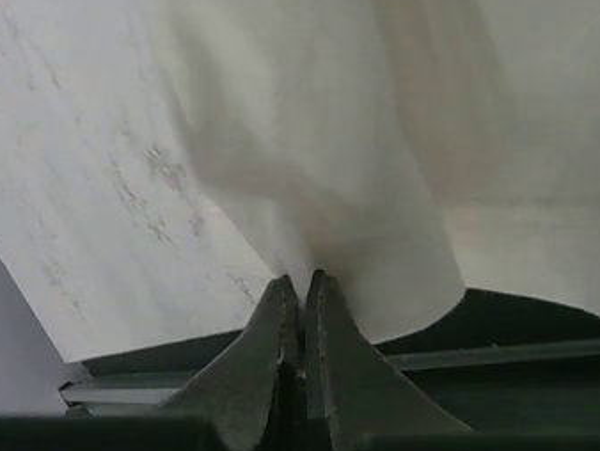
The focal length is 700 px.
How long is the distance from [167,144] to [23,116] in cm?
13.7

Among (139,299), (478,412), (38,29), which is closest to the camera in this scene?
(478,412)

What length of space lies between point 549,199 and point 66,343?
448 mm

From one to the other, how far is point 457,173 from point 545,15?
0.160 feet

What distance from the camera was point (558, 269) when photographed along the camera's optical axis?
6.73 inches

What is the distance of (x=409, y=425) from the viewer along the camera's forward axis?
77 millimetres

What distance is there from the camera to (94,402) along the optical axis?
0.550 m

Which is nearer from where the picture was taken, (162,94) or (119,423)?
(119,423)

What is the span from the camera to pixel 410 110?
180 mm

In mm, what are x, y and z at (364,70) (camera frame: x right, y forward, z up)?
(15, 165, 37)

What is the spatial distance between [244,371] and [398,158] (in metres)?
0.088

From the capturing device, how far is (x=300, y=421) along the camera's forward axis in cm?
8.4

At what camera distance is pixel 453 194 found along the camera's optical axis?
0.184m

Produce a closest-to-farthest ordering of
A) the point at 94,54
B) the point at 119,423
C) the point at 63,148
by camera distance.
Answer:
1. the point at 119,423
2. the point at 94,54
3. the point at 63,148

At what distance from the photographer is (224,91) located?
17.7cm

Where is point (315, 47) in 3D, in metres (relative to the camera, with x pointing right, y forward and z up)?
(0.004, 0.165, 0.042)

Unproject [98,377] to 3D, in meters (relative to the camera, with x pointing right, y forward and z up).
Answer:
(-0.153, 0.533, -0.115)

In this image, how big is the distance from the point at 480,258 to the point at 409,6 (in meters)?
0.069

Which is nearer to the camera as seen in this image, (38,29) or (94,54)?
(94,54)

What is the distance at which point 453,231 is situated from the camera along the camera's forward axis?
189 mm

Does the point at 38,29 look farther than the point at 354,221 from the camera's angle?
Yes

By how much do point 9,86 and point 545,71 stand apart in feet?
1.003

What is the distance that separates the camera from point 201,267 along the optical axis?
31.0cm
